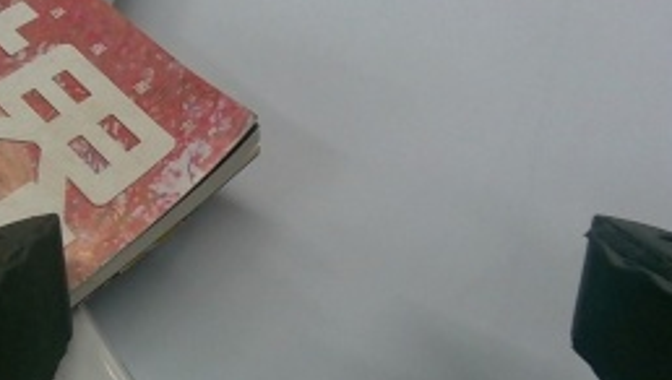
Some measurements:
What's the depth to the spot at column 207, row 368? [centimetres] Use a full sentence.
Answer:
The depth of the spot at column 207, row 368 is 11.5 cm.
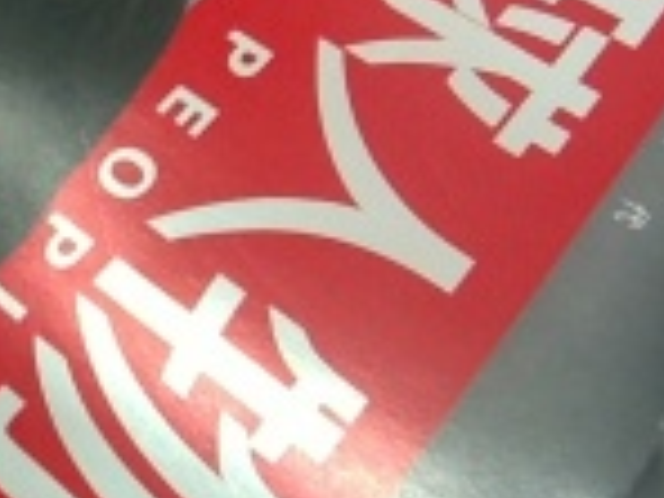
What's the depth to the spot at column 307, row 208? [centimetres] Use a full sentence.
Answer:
The depth of the spot at column 307, row 208 is 9.3 cm.
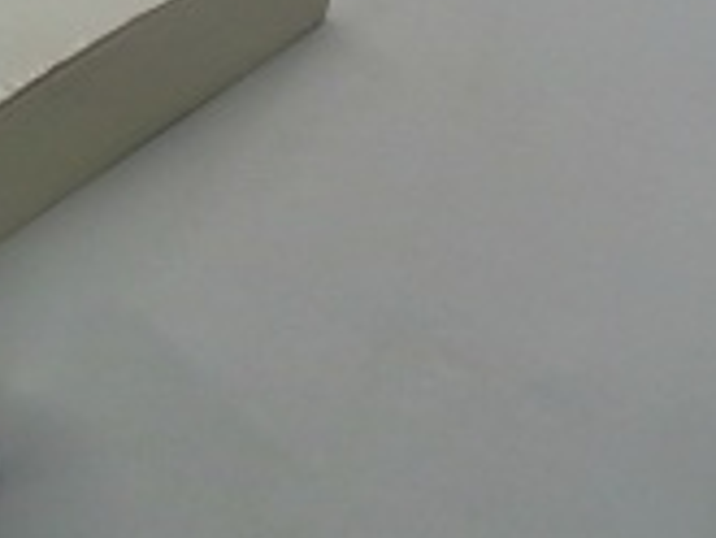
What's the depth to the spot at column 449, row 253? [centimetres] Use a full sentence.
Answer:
The depth of the spot at column 449, row 253 is 10.7 cm.
